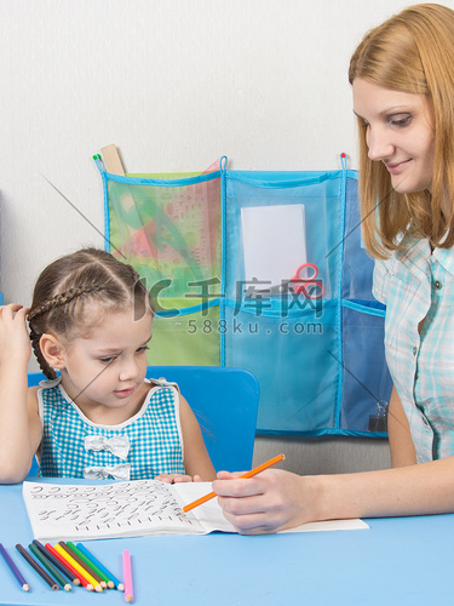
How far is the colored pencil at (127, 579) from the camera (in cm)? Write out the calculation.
Opposite edges: (125, 550), (129, 602)
Real size across the line of sight ~ 4.8 cm
Apparent size = sqrt((129 - 125)**2 + (602 - 550)**2) = 52 px
Focal length ~ 800 px
Depth = focal length * real size / apparent size = 800 * 4.8 / 52 = 73.8 cm
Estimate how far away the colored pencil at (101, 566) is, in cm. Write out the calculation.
Opposite edges: (77, 542), (122, 590)
Real size across the line of sight ~ 6.2 cm
Apparent size = sqrt((122 - 77)**2 + (590 - 542)**2) = 66 px
Depth = focal length * real size / apparent size = 800 * 6.2 / 66 = 75.2 cm
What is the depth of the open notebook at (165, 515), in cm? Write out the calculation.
Opposite edges: (31, 530), (367, 523)
Real size across the line of sight ~ 37.7 cm
Apparent size = sqrt((367 - 31)**2 + (530 - 523)**2) = 336 px
Depth = focal length * real size / apparent size = 800 * 37.7 / 336 = 89.8 cm
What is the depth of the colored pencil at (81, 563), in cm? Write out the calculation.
Opposite edges: (60, 541), (106, 588)
Real size across the line of sight ~ 6.2 cm
Apparent size = sqrt((106 - 60)**2 + (588 - 541)**2) = 66 px
Depth = focal length * real size / apparent size = 800 * 6.2 / 66 = 75.2 cm
